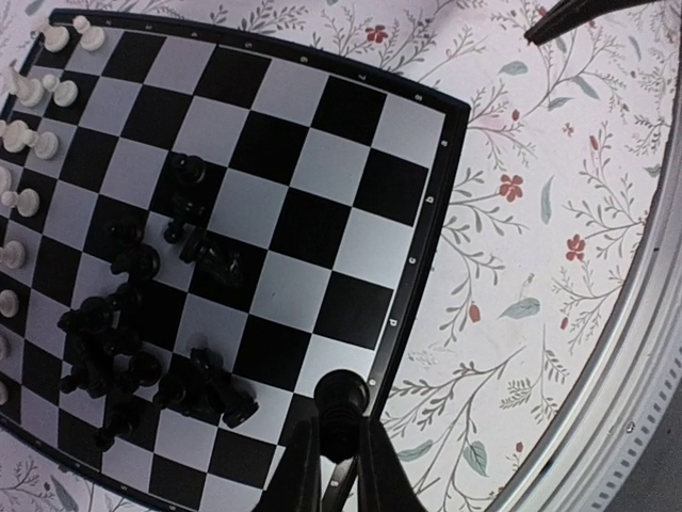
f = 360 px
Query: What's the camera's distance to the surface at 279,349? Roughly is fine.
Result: 0.17 m
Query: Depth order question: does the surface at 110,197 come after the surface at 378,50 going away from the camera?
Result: No
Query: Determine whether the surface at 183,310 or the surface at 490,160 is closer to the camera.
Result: The surface at 183,310
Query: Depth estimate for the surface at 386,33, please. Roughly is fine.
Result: 0.19 m
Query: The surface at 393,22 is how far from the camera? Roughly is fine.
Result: 0.19 m
